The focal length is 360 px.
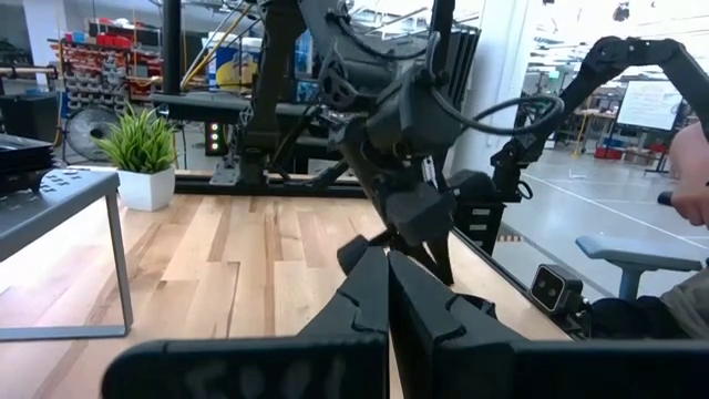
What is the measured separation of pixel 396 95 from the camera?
324mm

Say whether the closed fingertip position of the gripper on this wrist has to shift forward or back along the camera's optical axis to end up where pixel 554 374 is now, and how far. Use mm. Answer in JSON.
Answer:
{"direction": "back", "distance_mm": 73}

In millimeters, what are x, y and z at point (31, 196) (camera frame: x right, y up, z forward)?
(-209, 4, 227)

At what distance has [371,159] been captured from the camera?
0.37 metres

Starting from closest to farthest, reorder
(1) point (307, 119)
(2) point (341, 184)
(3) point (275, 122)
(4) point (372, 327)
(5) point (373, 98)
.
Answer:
(4) point (372, 327), (5) point (373, 98), (3) point (275, 122), (2) point (341, 184), (1) point (307, 119)

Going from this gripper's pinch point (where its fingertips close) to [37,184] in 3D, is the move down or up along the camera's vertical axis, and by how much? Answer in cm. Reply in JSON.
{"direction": "up", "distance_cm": 3.2}

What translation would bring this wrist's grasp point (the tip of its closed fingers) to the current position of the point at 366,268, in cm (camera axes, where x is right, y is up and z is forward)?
(-0.8, 0.3, -2.0)

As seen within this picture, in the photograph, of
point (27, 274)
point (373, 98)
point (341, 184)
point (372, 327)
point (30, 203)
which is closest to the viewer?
point (372, 327)

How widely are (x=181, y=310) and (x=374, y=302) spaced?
37.1cm

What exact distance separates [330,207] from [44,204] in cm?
52.0

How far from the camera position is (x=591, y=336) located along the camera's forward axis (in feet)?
1.26

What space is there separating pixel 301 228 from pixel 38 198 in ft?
1.33

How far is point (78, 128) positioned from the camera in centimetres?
330.1

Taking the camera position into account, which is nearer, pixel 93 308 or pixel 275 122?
pixel 93 308

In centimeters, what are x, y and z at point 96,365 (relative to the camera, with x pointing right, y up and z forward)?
(-21.9, -13.6, 29.8)

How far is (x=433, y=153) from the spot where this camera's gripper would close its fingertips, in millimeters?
236

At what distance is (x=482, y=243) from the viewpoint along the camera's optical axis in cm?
87.9

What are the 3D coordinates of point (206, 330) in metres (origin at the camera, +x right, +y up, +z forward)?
(-0.148, -0.125, 0.350)

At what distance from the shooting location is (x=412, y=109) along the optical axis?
0.31 m

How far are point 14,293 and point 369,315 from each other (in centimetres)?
48.5

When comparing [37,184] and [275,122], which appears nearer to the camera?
[37,184]

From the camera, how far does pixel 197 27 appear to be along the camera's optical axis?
119.9 cm

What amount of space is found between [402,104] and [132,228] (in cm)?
46.4

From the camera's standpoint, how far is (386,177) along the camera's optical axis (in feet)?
1.19

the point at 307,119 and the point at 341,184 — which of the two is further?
the point at 307,119

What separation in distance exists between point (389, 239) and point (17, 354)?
1.146ft

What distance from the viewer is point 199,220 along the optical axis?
600 mm
